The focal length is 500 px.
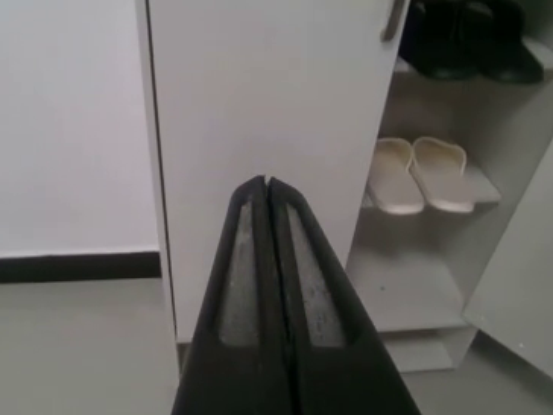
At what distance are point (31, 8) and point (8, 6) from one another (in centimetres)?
3.0

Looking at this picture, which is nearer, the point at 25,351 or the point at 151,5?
the point at 151,5

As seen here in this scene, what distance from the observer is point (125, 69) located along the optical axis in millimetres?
731

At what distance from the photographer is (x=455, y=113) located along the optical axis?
0.88m

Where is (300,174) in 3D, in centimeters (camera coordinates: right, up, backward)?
(2.4, 3.7, -56.5)

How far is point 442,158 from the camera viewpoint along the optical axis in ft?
2.56

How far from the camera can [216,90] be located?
47.8cm

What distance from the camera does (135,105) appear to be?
2.512 feet

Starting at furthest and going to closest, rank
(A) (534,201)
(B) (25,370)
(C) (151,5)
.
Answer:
1. (B) (25,370)
2. (A) (534,201)
3. (C) (151,5)

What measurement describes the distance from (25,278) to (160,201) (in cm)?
57.2

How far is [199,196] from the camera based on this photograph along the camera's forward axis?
0.55m

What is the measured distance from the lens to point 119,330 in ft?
2.97

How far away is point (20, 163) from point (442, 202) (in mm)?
661

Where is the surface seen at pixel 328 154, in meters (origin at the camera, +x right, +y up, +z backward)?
(0.055, 0.058, -0.557)

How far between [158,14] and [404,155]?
46.1cm

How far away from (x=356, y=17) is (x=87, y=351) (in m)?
0.72

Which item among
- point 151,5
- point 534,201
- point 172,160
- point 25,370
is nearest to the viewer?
point 151,5

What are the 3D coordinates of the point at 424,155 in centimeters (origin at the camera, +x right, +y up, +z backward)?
(22.0, 7.7, -77.9)

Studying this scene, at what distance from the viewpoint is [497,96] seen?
0.76 meters

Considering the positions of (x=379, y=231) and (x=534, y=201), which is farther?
(x=379, y=231)

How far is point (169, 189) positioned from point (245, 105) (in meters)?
0.12

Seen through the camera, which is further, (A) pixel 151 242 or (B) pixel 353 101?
(A) pixel 151 242

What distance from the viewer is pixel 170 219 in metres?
0.56
